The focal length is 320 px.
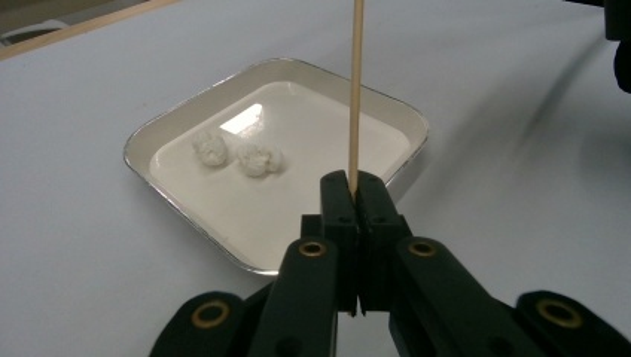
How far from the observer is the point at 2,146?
0.744 feet

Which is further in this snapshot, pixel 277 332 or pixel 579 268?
pixel 579 268

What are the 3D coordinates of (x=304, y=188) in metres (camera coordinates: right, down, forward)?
(-0.007, 0.006, 0.192)

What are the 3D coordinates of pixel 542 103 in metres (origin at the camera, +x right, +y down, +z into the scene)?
(0.174, -0.058, 0.246)

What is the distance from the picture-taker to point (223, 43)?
0.32m

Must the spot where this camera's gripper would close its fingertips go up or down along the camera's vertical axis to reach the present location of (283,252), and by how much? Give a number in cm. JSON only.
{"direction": "down", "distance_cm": 3.0}

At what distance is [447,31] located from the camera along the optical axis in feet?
1.09

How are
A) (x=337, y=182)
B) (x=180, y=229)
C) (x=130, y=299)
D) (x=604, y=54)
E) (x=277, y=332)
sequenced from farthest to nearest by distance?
1. (x=604, y=54)
2. (x=180, y=229)
3. (x=130, y=299)
4. (x=337, y=182)
5. (x=277, y=332)

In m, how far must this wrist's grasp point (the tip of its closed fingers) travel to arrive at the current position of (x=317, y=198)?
0.07

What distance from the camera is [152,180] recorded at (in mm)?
196

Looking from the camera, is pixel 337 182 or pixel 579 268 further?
pixel 579 268

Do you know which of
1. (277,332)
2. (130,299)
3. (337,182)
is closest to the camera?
(277,332)

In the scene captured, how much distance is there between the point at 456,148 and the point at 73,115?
28.6 cm

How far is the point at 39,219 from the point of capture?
184 millimetres

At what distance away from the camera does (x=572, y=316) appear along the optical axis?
56 mm

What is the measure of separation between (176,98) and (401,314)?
24.9cm

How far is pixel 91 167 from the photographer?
0.694 feet

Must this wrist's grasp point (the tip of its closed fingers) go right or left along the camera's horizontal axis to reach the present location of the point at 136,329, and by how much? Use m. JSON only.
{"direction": "left", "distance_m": 0.089}

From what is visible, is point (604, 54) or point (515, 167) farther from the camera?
point (604, 54)

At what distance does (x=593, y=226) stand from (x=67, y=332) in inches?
10.42

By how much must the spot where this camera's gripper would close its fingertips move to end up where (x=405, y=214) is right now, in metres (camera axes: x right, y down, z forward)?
(0.041, 0.013, 0.067)

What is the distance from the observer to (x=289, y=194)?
0.19 meters

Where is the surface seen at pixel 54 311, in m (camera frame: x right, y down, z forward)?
(-0.121, 0.062, 0.149)

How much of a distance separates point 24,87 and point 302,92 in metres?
0.24

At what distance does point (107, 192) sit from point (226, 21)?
9.78 inches

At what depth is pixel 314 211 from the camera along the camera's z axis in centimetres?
18.1

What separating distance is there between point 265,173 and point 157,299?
0.293 feet
